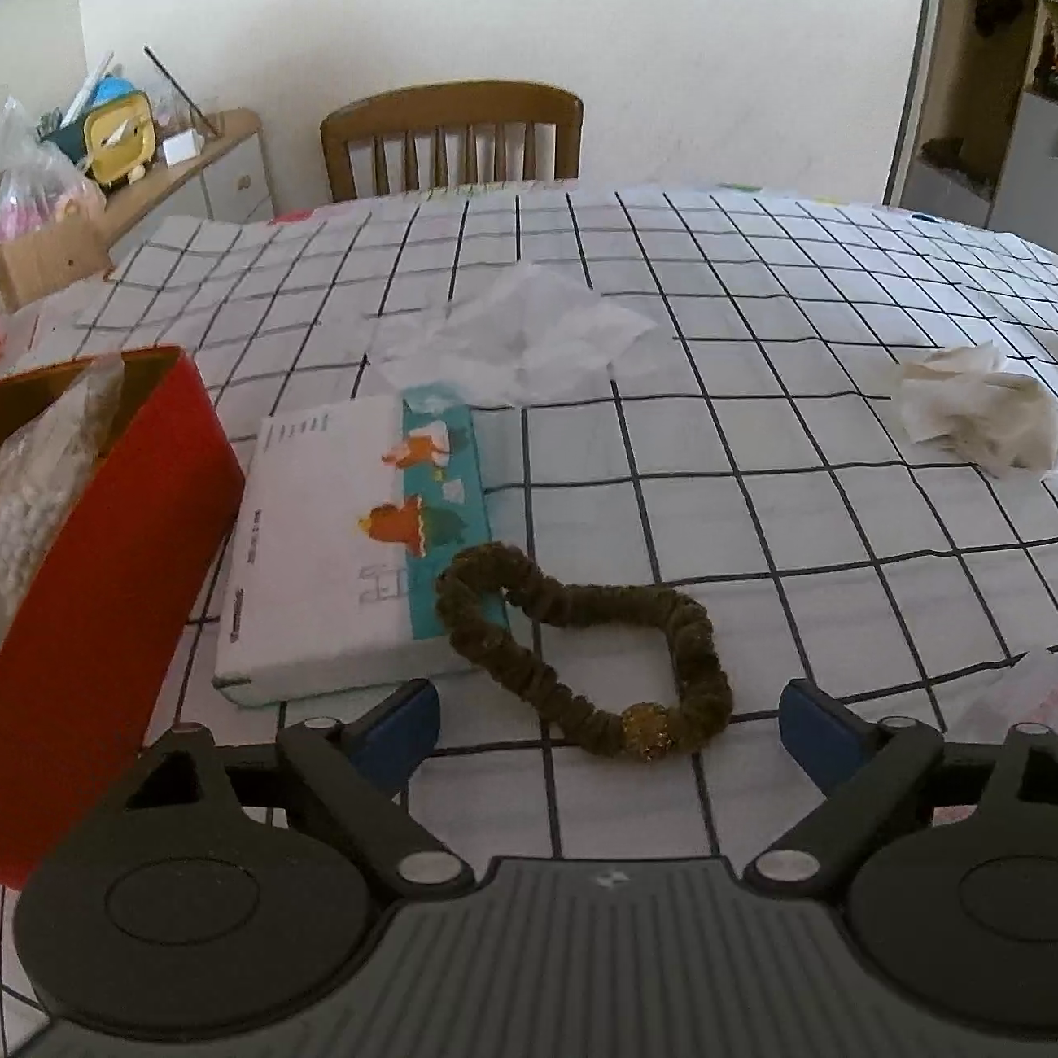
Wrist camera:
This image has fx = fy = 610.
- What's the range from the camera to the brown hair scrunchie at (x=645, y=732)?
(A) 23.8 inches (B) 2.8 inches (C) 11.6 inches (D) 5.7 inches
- D
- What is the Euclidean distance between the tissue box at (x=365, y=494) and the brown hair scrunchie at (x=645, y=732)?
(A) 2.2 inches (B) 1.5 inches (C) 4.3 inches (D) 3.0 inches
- C
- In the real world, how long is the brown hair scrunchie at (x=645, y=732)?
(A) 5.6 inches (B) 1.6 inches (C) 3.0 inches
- C
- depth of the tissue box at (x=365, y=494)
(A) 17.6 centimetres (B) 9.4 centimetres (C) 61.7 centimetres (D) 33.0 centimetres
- A
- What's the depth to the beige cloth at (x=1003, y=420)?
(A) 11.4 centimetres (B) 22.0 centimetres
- B
